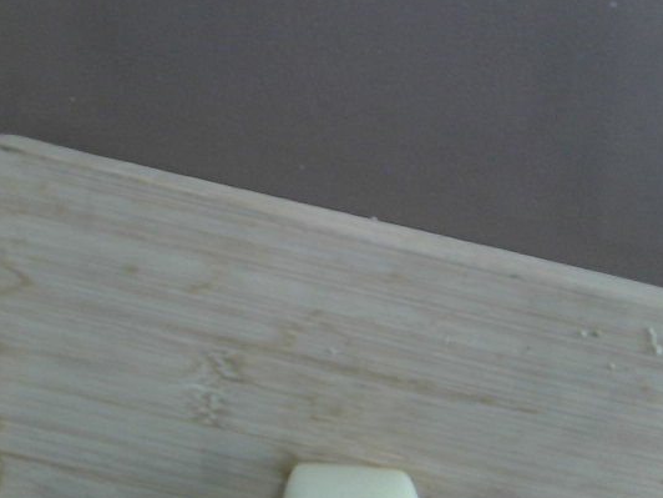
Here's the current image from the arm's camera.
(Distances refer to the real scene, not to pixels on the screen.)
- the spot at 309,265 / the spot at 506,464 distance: 7.8 cm.
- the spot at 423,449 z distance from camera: 16.0 cm.
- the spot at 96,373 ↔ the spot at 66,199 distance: 4.7 cm.
